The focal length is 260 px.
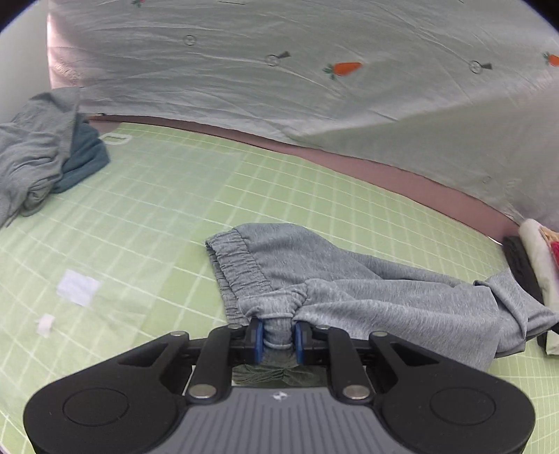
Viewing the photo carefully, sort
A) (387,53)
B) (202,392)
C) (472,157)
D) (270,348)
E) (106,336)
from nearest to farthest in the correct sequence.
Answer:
(202,392) < (270,348) < (106,336) < (387,53) < (472,157)

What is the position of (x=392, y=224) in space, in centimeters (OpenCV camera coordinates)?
(21.4, -5.8, 46.2)

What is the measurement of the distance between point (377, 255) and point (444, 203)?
0.319 m

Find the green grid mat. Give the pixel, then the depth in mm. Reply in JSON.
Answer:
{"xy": [139, 217], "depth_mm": 340}

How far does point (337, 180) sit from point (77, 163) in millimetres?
538

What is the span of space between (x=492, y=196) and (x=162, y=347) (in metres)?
0.760

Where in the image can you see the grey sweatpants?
(349,279)

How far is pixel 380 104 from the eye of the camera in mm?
423

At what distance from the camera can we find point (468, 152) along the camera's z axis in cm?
44.6

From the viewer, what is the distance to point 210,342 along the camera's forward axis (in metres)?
0.088

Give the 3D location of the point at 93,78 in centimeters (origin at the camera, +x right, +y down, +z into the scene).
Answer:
(-50.4, -47.8, 44.6)

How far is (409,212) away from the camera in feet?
1.661

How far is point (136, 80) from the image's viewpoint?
0.470 m

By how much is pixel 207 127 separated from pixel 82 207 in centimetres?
33.9

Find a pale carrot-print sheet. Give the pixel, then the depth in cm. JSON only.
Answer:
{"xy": [279, 70], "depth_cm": 42.8}

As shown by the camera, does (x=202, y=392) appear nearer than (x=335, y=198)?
Yes

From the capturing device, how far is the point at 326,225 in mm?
412

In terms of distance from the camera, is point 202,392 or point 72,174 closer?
point 202,392

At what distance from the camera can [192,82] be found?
475mm

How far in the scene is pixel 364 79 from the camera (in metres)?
0.397
